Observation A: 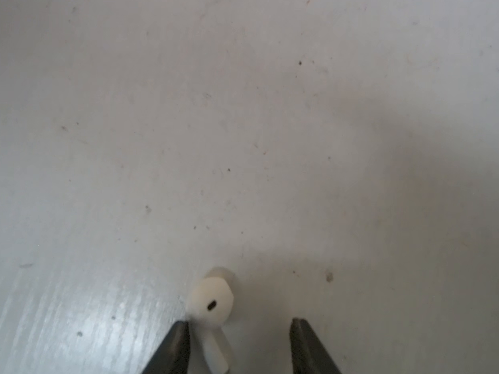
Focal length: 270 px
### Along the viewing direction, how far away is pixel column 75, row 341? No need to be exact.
10 centimetres

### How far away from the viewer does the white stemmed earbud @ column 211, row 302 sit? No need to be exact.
10 centimetres

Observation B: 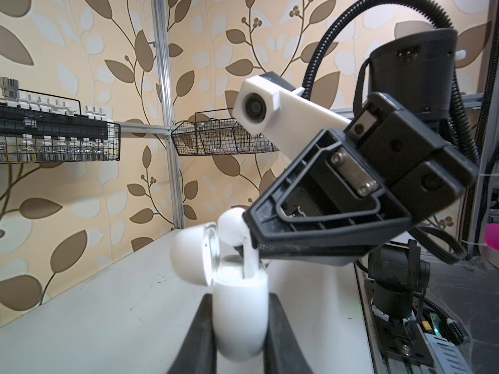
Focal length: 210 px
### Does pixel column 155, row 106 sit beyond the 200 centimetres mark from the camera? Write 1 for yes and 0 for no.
0

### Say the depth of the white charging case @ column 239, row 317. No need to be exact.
7 centimetres

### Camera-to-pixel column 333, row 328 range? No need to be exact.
40 centimetres

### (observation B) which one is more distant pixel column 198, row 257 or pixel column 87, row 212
pixel column 87, row 212

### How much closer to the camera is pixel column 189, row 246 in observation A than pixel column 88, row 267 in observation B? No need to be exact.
51 centimetres

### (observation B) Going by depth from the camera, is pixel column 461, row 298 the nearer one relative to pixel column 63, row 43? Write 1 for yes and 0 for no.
1

